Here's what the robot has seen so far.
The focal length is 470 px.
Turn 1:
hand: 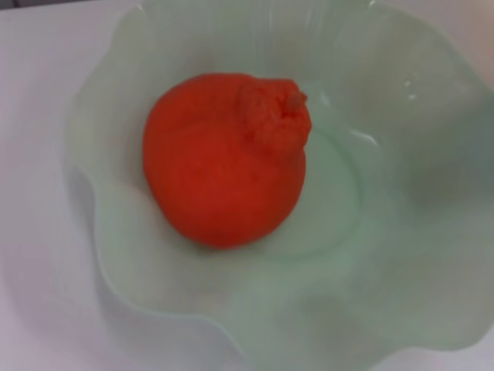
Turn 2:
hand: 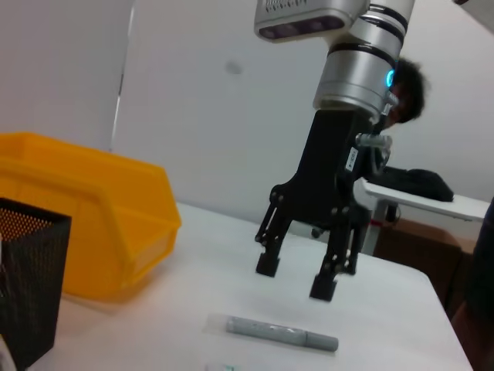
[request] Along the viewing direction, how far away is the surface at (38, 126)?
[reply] Approx. 26.0 inches
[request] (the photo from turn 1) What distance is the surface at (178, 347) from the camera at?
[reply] Approx. 8.7 inches
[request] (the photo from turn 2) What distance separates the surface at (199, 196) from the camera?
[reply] Approx. 34.7 inches
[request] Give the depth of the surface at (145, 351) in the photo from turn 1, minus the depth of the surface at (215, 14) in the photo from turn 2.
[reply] -23.8 inches
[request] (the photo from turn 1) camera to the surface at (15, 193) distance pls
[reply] Approx. 9.6 inches
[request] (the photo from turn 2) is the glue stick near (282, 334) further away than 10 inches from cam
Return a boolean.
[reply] True
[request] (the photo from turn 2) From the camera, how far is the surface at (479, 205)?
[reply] Approx. 93.7 inches
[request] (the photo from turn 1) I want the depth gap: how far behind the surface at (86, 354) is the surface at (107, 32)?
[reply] Approx. 3.5 inches
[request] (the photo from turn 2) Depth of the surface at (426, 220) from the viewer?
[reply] Approx. 119.4 inches
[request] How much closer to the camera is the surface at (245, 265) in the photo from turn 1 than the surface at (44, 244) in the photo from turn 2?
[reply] 3.0 inches
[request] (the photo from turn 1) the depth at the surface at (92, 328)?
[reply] Approx. 8.6 inches
